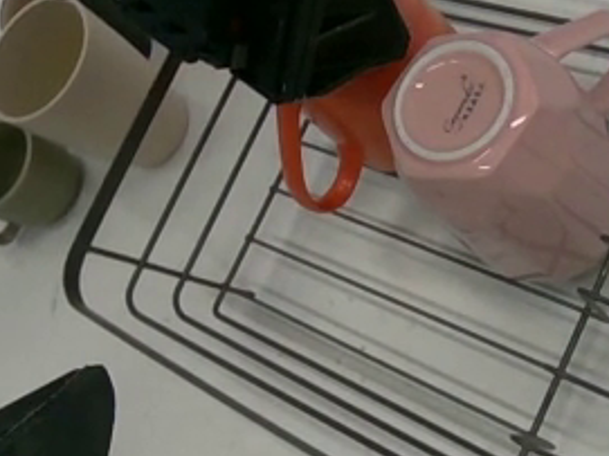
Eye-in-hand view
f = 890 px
<question>Would the point at (315, 59) be farther from the viewpoint than the point at (571, 347)?</question>
<answer>no</answer>
<question>how far away is the point at (353, 180) from the camera in this shot
Report lengths in cm.</question>
<answer>45.0 cm</answer>
<question>How far would I have to move to get from the point at (158, 268) to the point at (19, 201) in a straight line in cm?</question>
<answer>12.3 cm</answer>
